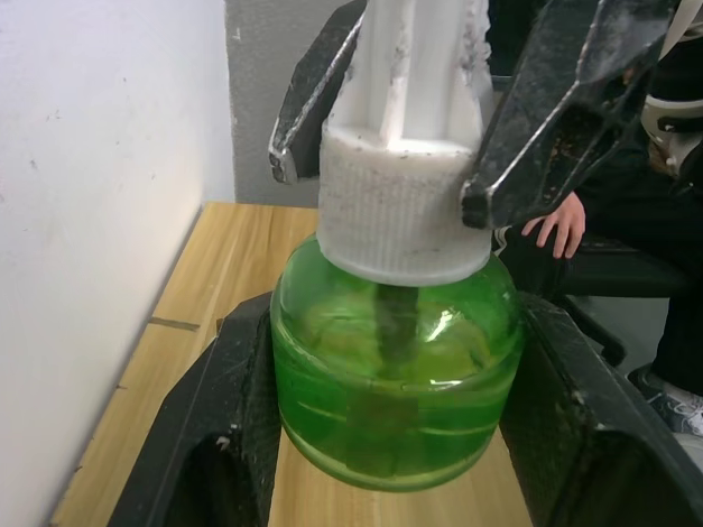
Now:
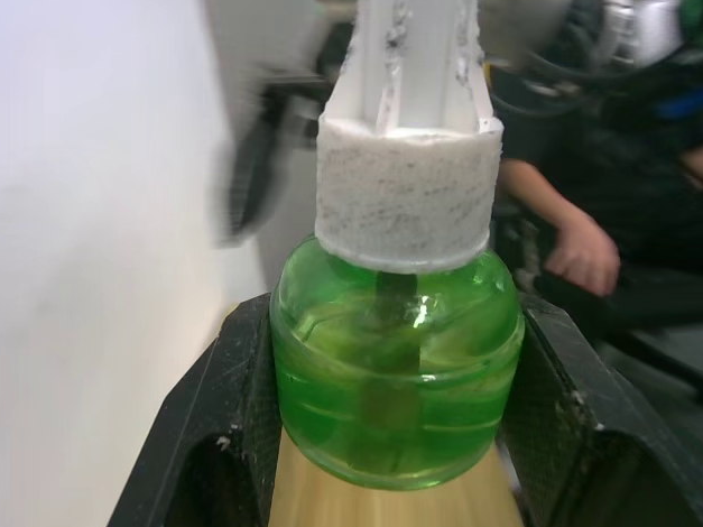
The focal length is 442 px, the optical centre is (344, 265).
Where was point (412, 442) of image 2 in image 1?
on the gripper
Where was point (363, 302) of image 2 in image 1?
moved
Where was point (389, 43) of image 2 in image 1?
moved
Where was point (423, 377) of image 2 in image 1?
moved
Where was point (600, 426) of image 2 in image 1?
on the gripper
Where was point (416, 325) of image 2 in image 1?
moved
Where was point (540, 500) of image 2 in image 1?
on the gripper
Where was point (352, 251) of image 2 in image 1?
moved
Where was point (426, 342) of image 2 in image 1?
moved
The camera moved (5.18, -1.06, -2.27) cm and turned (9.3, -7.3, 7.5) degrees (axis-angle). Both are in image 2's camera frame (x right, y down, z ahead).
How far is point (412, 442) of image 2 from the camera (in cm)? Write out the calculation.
Same point in image 1: it moves with the camera, so can't triangulate
Depth by eye ≈ 6.9 cm
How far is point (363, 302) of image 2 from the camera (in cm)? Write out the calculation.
Same point in image 1: it moved, so can't triangulate
Depth by eye ≈ 6.3 cm
